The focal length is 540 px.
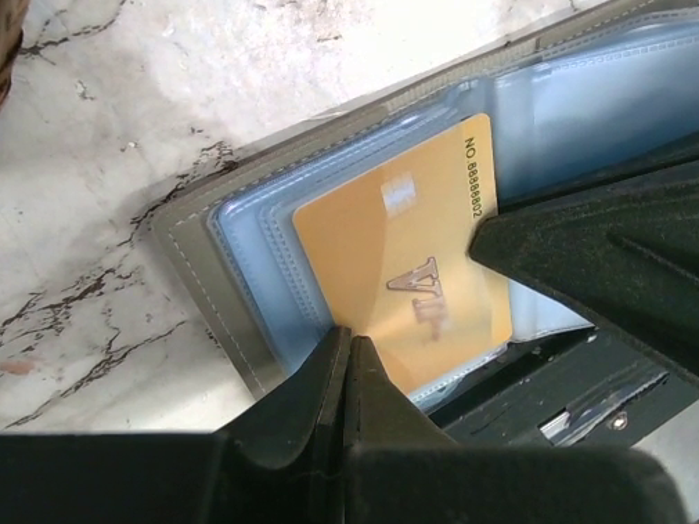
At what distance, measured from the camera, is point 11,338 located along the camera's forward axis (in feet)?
0.40

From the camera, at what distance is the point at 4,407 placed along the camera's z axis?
128 mm

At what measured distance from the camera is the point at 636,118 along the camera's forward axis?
139mm

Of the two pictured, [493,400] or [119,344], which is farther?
[493,400]

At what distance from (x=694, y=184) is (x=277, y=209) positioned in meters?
0.09

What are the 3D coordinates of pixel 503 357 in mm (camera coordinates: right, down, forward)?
(65, 41, 227)

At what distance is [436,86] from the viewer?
130mm

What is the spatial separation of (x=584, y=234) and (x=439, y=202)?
0.04 metres

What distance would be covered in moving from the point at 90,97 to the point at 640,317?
0.451 feet

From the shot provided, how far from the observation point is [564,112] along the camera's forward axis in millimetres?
136

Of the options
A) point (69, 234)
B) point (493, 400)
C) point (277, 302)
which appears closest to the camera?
point (69, 234)

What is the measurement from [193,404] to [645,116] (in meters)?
0.14

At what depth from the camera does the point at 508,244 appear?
145 mm

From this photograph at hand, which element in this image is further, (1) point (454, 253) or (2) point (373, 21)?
(1) point (454, 253)

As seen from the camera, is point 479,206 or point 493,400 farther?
point 493,400

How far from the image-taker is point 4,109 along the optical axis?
99mm

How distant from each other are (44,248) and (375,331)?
8.4cm

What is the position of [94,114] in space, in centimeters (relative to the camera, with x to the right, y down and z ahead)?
(-4.8, -2.8, 10.5)

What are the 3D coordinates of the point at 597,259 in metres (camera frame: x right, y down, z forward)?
(0.064, -0.001, 0.137)

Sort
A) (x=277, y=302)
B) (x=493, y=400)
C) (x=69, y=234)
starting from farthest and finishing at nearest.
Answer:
(x=493, y=400), (x=277, y=302), (x=69, y=234)

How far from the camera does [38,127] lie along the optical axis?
0.336 feet

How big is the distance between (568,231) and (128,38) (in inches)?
4.25

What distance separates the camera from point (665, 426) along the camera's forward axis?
319 mm
